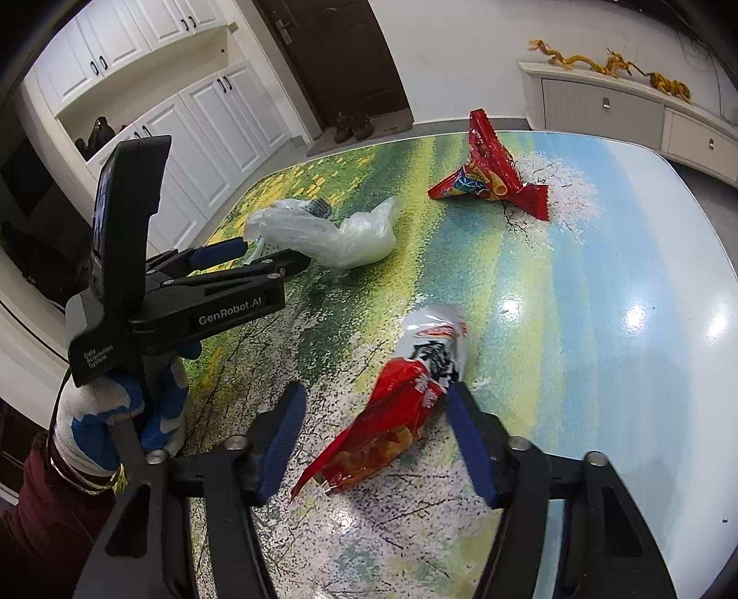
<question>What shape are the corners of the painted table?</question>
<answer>Rounded</answer>
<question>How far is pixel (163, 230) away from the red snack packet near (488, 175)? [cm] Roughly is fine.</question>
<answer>approximately 166 centimeters</answer>
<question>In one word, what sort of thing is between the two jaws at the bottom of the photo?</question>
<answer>Wrapper</answer>
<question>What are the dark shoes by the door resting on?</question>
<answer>The dark shoes are on a mat in front of the brown door.</answer>
